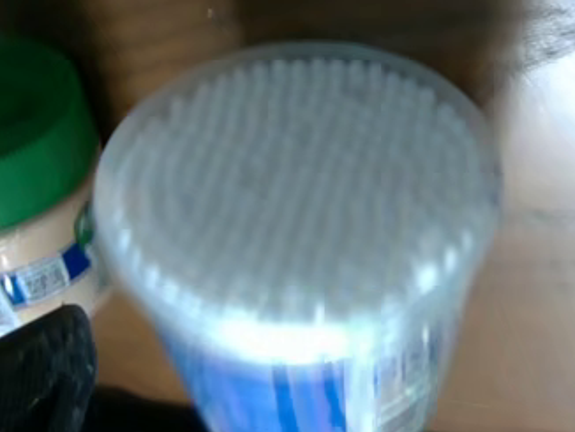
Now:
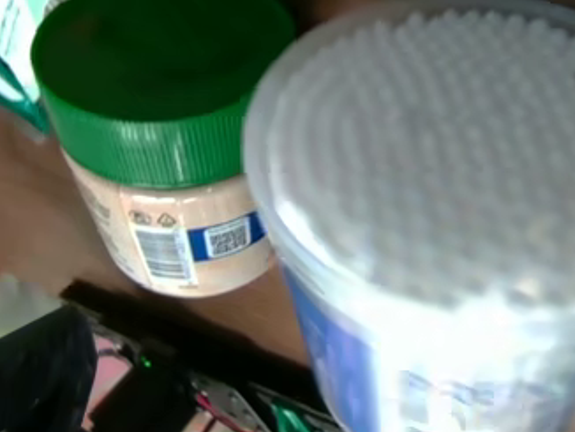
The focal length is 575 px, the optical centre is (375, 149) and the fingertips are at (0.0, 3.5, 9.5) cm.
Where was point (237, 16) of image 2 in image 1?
[22, 73]
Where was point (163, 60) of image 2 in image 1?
out of view
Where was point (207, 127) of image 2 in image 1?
[5, 172]
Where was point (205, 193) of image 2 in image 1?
[14, 233]
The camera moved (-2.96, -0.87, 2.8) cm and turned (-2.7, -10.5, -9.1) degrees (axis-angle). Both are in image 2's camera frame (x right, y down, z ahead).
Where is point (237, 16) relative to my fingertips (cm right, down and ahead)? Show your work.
In image 1: (22, 73)
Lens distortion: small
Without the rotation = (22, 73) rotated by (2.7, 10.5, 9.1) degrees = (168, 10)
Disparity in x = 168 - 237 = -69 px
Pixels from centre = 168 - 375 = -207 px
Depth = (focal length * move right - pixels from centre * move ahead) / disparity = (575 * (-2.96) - (-207) * 2.8) / (-69) = (-1702 - (-579.6)) / (-69) = -1122.4 / (-69) = 16.3 cm
Right of the camera = (x - centre x) * depth / focal length = (237 - 375) * 16.3 / 575 = -3.9 cm
Down from the camera = (y - centre y) * depth / focal length = (16 - 149) * 16.3 / 575 = -3.8 cm
Offset = (right, down, depth) - fingertips = (-3.9, -3.8, 16.3) - (0.0, 3.5, 9.5) = (-3.9, -7.3, 6.8) cm
Between the fingers? no
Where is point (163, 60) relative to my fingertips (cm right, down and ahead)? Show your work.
In image 1: out of view, so can't triangulate
Depth by eye: about 13.9 cm
Right of the camera = (x - centre x) * depth / focal length = (163 - 375) * 13.9 / 575 = -5.1 cm
Down from the camera = (y - centre y) * depth / focal length = (60 - 149) * 13.9 / 575 = -2.2 cm
Offset = (right, down, depth) - fingertips = (-5.1, -2.2, 13.9) - (0.0, 3.5, 9.5) = (-5.1, -5.7, 4.4) cm
Between the fingers? no
